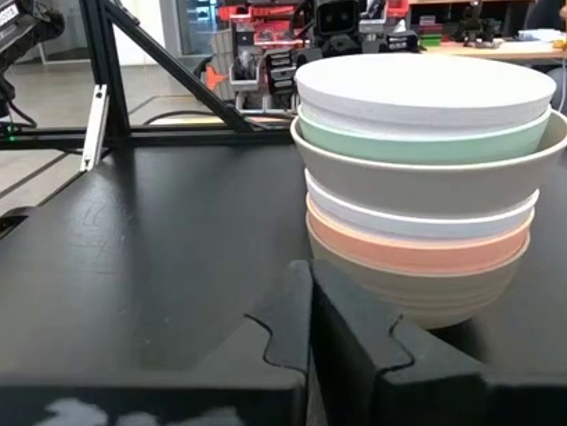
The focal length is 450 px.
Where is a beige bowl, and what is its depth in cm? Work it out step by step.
Position in the image: (434, 191)
Opposite edges: (308, 170), (553, 164)
Apparent size = √((553 - 308)² + (170 - 164)²) = 245 px
Real size ≈ 13.4 cm
Distance = focal length × real size / apparent size = 450 × 13.4 / 245 = 24.6 cm
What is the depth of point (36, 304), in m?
0.38
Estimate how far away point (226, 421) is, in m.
0.04
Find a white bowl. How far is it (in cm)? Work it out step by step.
Position in the image: (414, 107)
Opposite edges: (300, 96), (551, 96)
Apparent size = 551 - 300 = 251 px
Real size ≈ 13.1 cm
Distance = focal length × real size / apparent size = 450 × 13.1 / 251 = 23.5 cm
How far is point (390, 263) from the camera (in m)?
0.26
